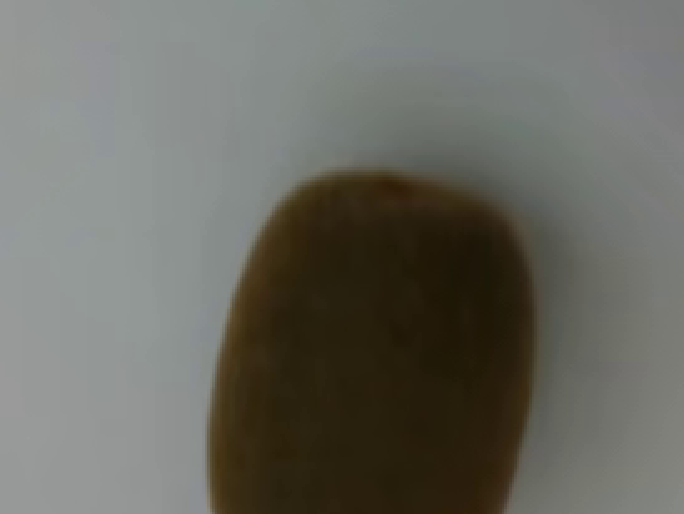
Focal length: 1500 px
Tell me how far into the scene the kiwi near (370, 395) sits, measured from the camera.
[A] 24.4 cm
[B] 42.5 cm
[C] 8.0 cm
[D] 14.0 cm
Answer: [A] 24.4 cm
Looking at this photo, what's the depth of the surface at (520, 490)?
[A] 51.2 cm
[B] 28.6 cm
Answer: [B] 28.6 cm
So how far away from us is the surface at (667, 330) in this picture?
[A] 28.3 cm
[B] 58.1 cm
[C] 119.7 cm
Answer: [A] 28.3 cm
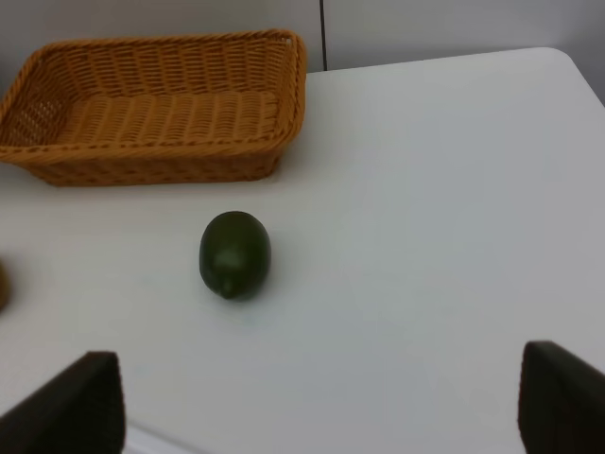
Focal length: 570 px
Tell me how far into the scene the green fruit near (234, 253) sits, measured from the camera.
[A] 154.5 cm
[B] 80.1 cm
[C] 41.6 cm
[D] 21.6 cm
Answer: [C] 41.6 cm
Looking at this photo, what's the depth of the surface at (308, 236)?
[A] 18.3 cm
[B] 29.9 cm
[C] 79.6 cm
[D] 48.8 cm
Answer: [D] 48.8 cm
So how far away from us is the surface at (213, 307) in this picture?
[A] 11.7 cm
[B] 87.3 cm
[C] 22.8 cm
[D] 44.6 cm
Answer: [D] 44.6 cm
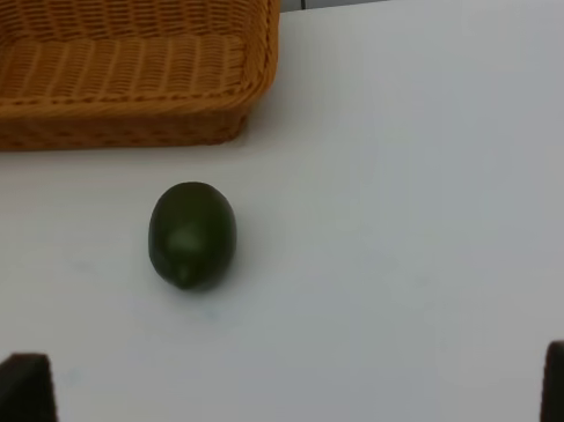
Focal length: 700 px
Tell me how far into the scene the surface at (341, 380) sits, measured from the camera.
[A] 21.5 cm
[B] 39.8 cm
Answer: [B] 39.8 cm
Looking at this photo, what's the depth of the green fruit near (191, 232)?
[A] 85.7 cm
[B] 41.5 cm
Answer: [B] 41.5 cm
So how far away from us is the orange-tan basket near (90, 121) in this picture?
[A] 397.8 cm
[B] 199.0 cm
[C] 49.8 cm
[D] 99.6 cm
Answer: [C] 49.8 cm
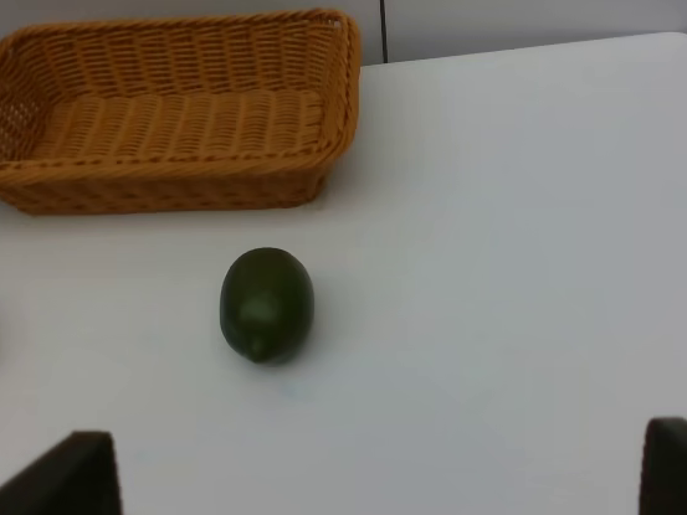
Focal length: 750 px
Tell me how far into the scene the surface at (664, 395) sits, measured from the camera.
[A] 21.3 cm
[B] 40.8 cm
Answer: [B] 40.8 cm
Looking at this photo, what's the depth of the green fruit near (266, 303)?
[A] 41.6 cm
[B] 188.3 cm
[C] 88.5 cm
[D] 19.5 cm
Answer: [A] 41.6 cm
So how far away from us is the orange-tan basket near (158, 133) in this picture?
[A] 29.6 cm
[B] 62.4 cm
Answer: [B] 62.4 cm
